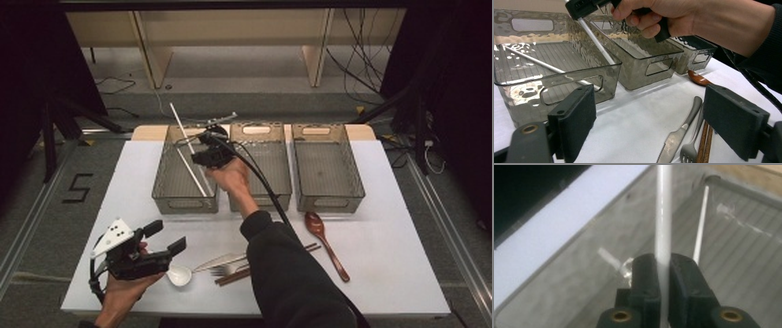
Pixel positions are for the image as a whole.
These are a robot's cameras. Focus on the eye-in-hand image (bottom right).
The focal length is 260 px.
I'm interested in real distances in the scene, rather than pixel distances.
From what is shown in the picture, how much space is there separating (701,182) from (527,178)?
110.0 cm

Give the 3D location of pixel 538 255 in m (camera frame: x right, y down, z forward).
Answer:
(-0.119, 0.011, 0.305)

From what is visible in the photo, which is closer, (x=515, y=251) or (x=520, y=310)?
(x=520, y=310)

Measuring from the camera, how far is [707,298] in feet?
0.240

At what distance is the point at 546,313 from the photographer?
0.706 feet

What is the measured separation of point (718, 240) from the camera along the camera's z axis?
0.252 m

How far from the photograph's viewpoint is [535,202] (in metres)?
1.305

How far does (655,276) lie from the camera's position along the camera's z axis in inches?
3.16

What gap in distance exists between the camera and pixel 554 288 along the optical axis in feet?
0.688

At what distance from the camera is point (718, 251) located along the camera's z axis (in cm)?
24.5

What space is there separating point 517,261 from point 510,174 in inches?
38.07

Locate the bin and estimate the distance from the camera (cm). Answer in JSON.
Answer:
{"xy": [567, 293], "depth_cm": 22.3}

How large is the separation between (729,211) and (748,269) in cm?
7.0

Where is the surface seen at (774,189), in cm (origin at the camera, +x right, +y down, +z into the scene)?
(13.8, -5.8, 26.0)

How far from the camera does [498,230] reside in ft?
4.002

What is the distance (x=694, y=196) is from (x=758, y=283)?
0.398 feet

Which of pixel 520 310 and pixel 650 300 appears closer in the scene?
pixel 650 300
